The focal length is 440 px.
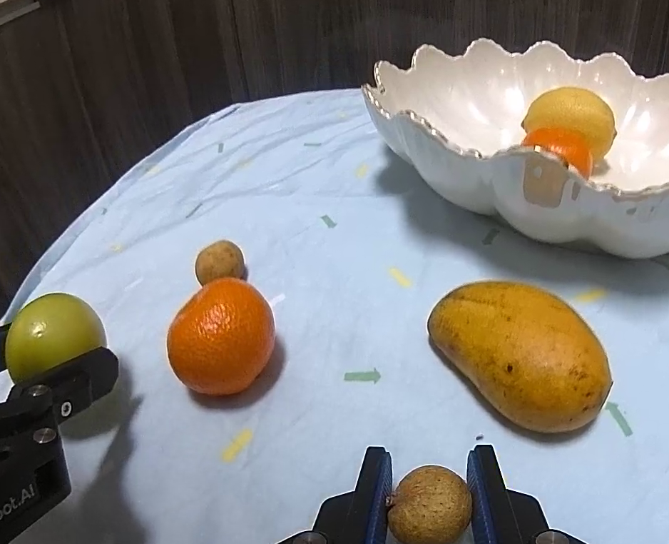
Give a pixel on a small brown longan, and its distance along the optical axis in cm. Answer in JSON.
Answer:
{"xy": [429, 515], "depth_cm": 8.9}

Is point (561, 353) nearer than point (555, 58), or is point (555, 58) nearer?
point (561, 353)

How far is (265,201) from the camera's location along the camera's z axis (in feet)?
0.947

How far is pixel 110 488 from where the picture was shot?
0.146 m

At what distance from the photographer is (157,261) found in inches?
10.11

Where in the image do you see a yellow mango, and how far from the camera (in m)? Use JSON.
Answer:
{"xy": [522, 355], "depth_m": 0.129}

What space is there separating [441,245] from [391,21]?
43.9 centimetres

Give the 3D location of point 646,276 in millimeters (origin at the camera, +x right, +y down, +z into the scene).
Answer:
(156, -3, 183)

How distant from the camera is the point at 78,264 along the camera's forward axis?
273 millimetres

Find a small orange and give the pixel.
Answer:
(561, 146)

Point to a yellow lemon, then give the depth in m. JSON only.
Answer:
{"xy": [572, 113], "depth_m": 0.238}

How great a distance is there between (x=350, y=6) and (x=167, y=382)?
53.7 centimetres

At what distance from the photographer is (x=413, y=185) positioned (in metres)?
0.279

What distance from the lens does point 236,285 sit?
0.173 m

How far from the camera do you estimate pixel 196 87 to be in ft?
2.191

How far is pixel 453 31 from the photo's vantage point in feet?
1.655

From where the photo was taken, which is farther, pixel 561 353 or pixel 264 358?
pixel 264 358

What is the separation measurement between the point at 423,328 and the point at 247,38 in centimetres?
58.3

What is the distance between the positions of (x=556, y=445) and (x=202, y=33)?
0.709 metres

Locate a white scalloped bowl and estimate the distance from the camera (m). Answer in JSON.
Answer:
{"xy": [636, 216], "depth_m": 0.148}

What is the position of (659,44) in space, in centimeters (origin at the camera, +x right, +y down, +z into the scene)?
(38.8, -32.3, 40.1)

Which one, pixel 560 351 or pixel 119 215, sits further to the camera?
pixel 119 215
